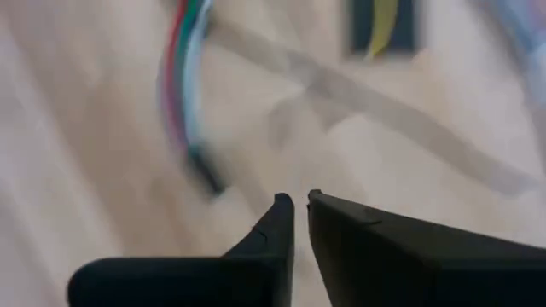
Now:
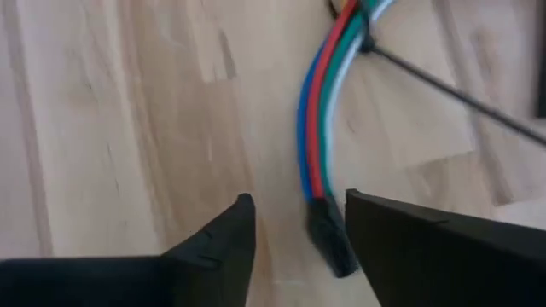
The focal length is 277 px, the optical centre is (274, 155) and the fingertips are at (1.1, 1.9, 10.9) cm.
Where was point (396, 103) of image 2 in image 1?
[239, 64]
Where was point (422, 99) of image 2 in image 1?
[258, 57]
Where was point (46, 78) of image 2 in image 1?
out of view
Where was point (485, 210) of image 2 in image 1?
[319, 136]
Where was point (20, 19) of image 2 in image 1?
out of view
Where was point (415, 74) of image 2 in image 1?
[250, 37]
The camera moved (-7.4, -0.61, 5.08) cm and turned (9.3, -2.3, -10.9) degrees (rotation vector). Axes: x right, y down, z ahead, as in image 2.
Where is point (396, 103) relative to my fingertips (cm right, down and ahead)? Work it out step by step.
Same point in image 1: (239, 64)
Lens distortion: small
With the camera's turn undone = (239, 64) rotated by (-9.3, 2.3, 10.9) degrees = (264, 108)
Parallax in x = 264 - 396 = -132 px
Pixels from centre = 264 - 274 = -10 px
Depth = (focal length * move right - pixels from centre * move ahead) / parallax = (277 * (-7.4) - (-10) * 5.08) / (-132) = (-2049.8 - (-50.8)) / (-132) = -1999 / (-132) = 15.1 cm
Right of the camera = (x - centre x) * depth / focal length = (396 - 274) * 15.1 / 277 = 6.7 cm
Down from the camera = (y - centre y) * depth / focal length = (103 - 155) * 15.1 / 277 = -2.8 cm
Offset = (right, down, depth) - fingertips = (6.7, -2.8, 15.1) - (1.1, 1.9, 10.9) = (5.6, -4.7, 4.2) cm
Would the fingertips close on that exact spot? no
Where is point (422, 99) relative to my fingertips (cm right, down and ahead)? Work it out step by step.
Same point in image 1: (258, 57)
Lens distortion: small
With the camera's turn undone = (258, 57) rotated by (-9.3, 2.3, 10.9) degrees = (283, 105)
Parallax in x = 283 - 422 = -139 px
Pixels from centre = 283 - 274 = 9 px
Depth = (focal length * move right - pixels from centre * move ahead) / parallax = (277 * (-7.4) - 9 * 5.08) / (-139) = (-2049.8 - 45.72) / (-139) = -2095.52 / (-139) = 15.1 cm
Right of the camera = (x - centre x) * depth / focal length = (422 - 274) * 15.1 / 277 = 8.1 cm
Down from the camera = (y - centre y) * depth / focal length = (99 - 155) * 15.1 / 277 = -3.1 cm
Offset = (right, down, depth) - fingertips = (8.1, -3.1, 15.1) - (1.1, 1.9, 10.9) = (7.0, -5.0, 4.2) cm
Would the fingertips close on that exact spot? no
